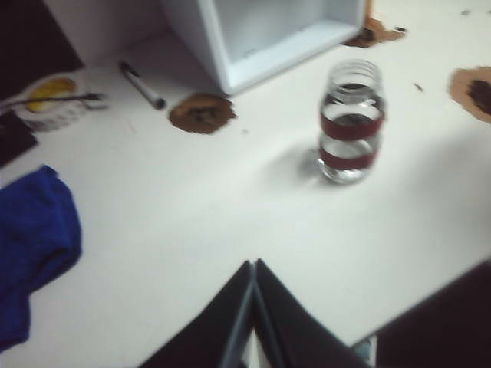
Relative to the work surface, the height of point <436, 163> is 0 mm.
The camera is 346 mm above the work surface.
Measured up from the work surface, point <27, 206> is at 31 mm.
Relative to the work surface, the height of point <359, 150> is 61 mm.
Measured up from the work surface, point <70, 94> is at 23 mm.
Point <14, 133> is 18 mm above the work surface.
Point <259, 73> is 19 mm above the work surface.
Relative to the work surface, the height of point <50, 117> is 21 mm.
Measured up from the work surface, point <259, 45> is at 30 mm.
